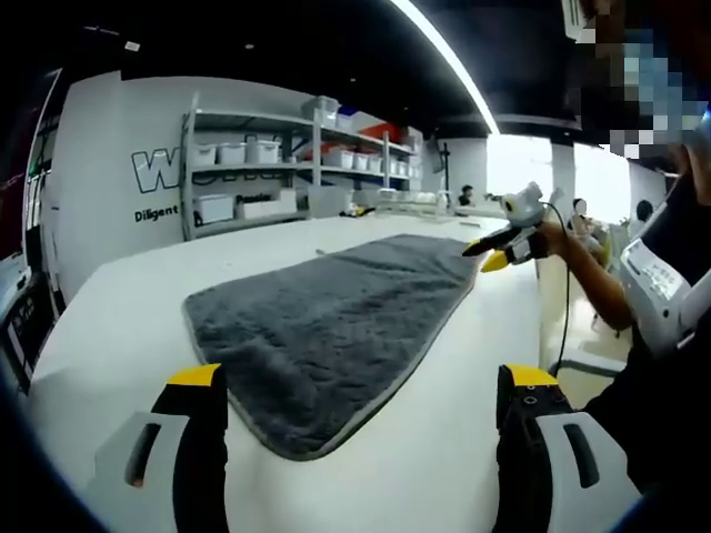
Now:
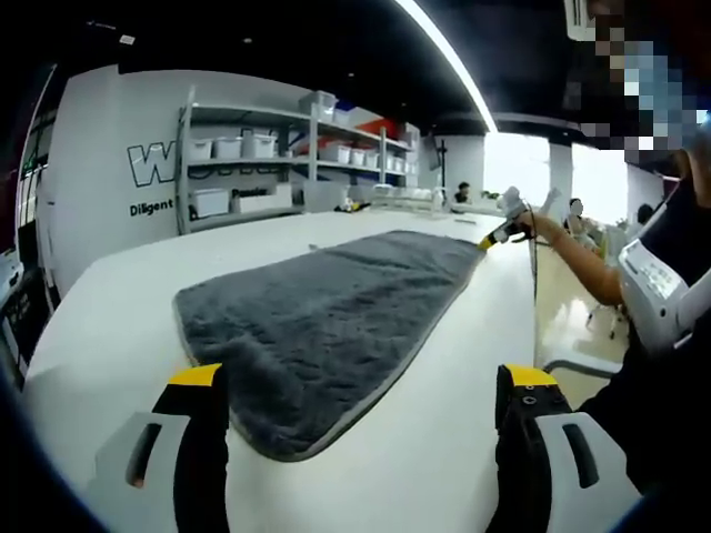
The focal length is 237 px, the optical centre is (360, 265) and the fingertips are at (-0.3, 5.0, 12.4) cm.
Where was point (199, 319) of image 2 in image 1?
[210, 323]
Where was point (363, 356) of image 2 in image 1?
[373, 358]
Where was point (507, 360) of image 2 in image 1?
[509, 360]
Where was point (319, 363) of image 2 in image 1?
[330, 365]
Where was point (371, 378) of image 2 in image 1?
[381, 378]
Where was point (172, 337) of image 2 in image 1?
[182, 340]
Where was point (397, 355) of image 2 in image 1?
[405, 357]
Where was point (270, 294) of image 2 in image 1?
[281, 299]
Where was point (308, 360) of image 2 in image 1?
[319, 362]
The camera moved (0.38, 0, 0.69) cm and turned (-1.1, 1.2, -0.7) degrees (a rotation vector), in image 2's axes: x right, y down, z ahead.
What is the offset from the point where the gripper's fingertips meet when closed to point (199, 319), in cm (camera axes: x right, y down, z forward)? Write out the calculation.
In image 1: (210, 323)
Lens distortion: too large to triangulate
Depth ~ 23.4 cm
Right of the camera ~ -19.6 cm
Down from the camera ~ 6.6 cm
From the fingertips = (right, down, depth) - fingertips = (-19.6, 6.6, 23.4) - (-0.3, 5.0, 12.4) = (-19.3, 1.6, 11.0) cm
Between the fingers? no
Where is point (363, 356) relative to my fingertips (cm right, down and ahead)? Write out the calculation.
In image 1: (373, 358)
Lens distortion: small
Without the rotation = (373, 358) rotated by (1.1, -1.2, 0.7) degrees = (367, 353)
Disparity in x = 367 - 363 = 4 px, too small to triangulate
Depth ~ 20.0 cm
Right of the camera ~ 0.3 cm
Down from the camera ~ 8.2 cm
From the fingertips = (right, down, depth) - fingertips = (0.3, 8.2, 20.0) - (-0.3, 5.0, 12.4) = (0.6, 3.2, 7.6) cm
Between the fingers? no
